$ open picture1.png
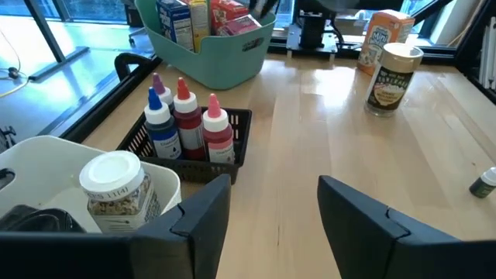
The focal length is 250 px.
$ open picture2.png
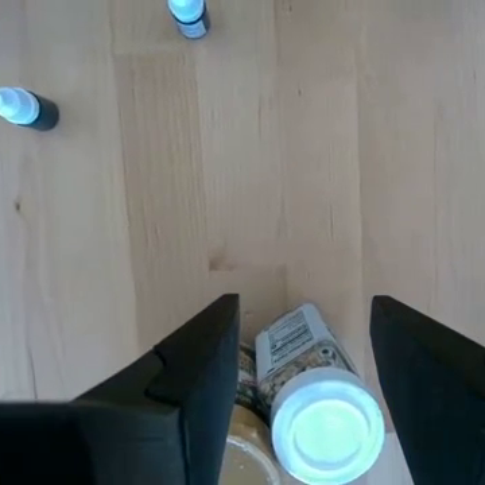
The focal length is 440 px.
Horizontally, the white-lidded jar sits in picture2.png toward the right.
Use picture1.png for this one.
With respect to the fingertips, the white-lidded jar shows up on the left side of the frame.
